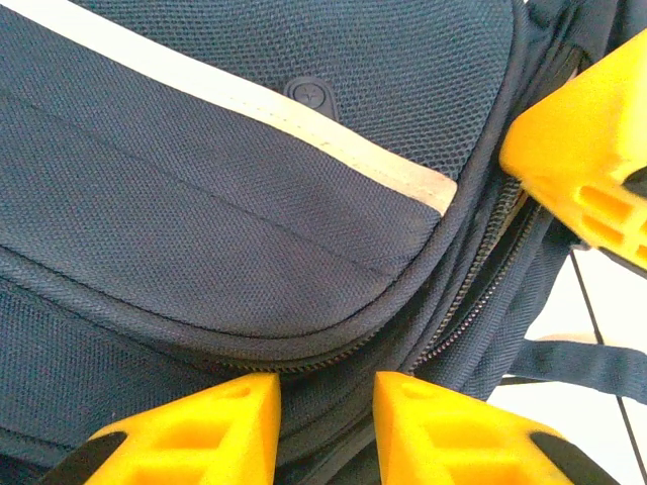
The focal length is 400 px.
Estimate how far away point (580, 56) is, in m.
0.13
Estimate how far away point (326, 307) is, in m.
0.09
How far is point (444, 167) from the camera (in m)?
0.10
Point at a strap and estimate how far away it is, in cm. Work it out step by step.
Position in the image: (610, 369)
Edge pixels: (578, 384), (587, 343)
Span in pixels = √((587 - 578)² + (384 - 343)²) = 42 px
Physical span ≈ 2.1 cm
Depth = focal length · physical span / span in pixels = 400 · 2.1 / 42 = 20.0 cm
